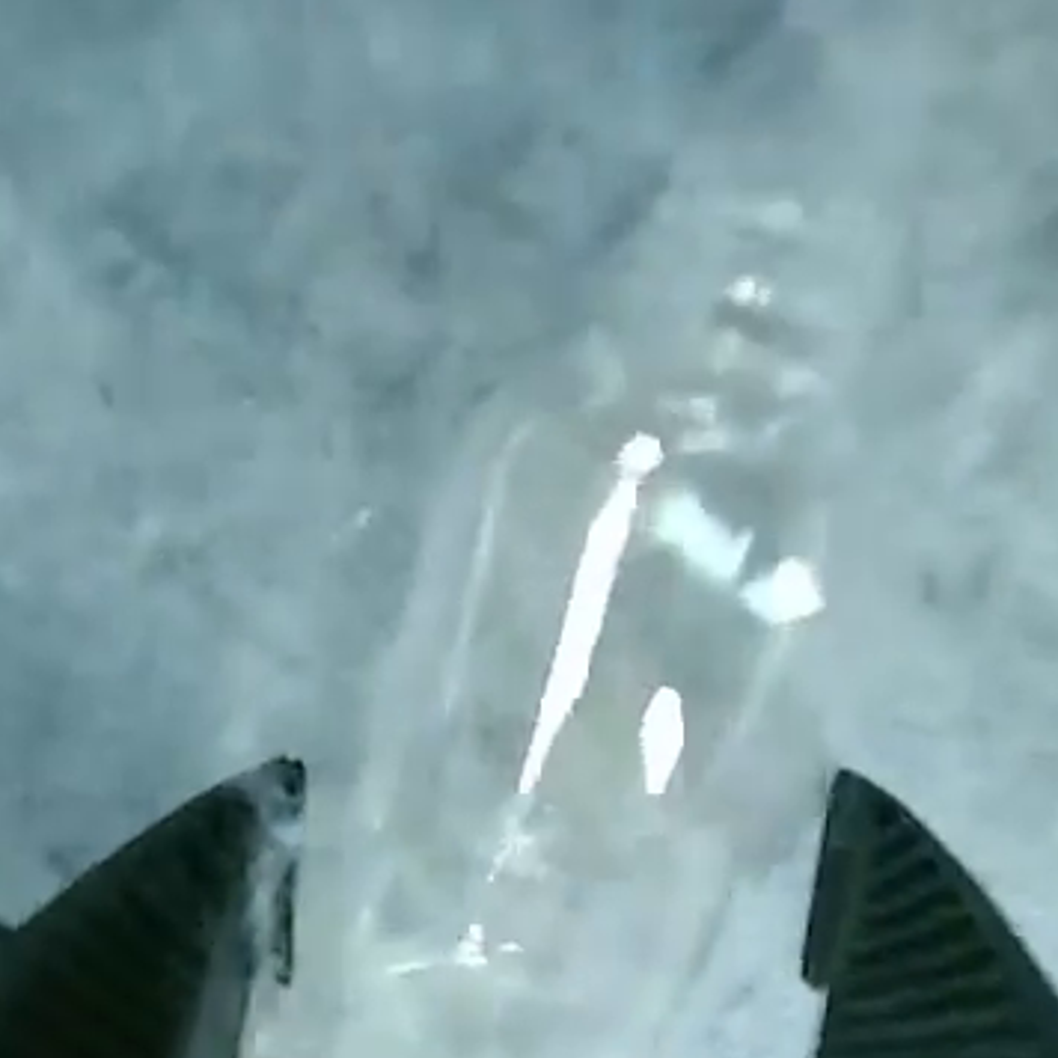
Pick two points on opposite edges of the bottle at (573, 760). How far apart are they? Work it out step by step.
Actual span ≈ 5.0 cm
Opposite edges: (380, 679), (763, 841)
Apparent span = √((763 - 380)² + (841 - 679)²) = 416 px
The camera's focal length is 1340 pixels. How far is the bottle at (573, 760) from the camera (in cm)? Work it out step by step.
Distance from the camera = focal length × actual span / apparent span = 1340 × 5.0 / 416 = 16.1 cm
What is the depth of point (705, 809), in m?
0.159
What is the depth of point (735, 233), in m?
0.124
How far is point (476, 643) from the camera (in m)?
0.150
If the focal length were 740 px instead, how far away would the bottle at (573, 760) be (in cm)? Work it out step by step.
Distance from the camera = focal length × actual span / apparent span = 740 × 5.0 / 416 = 8.9 cm
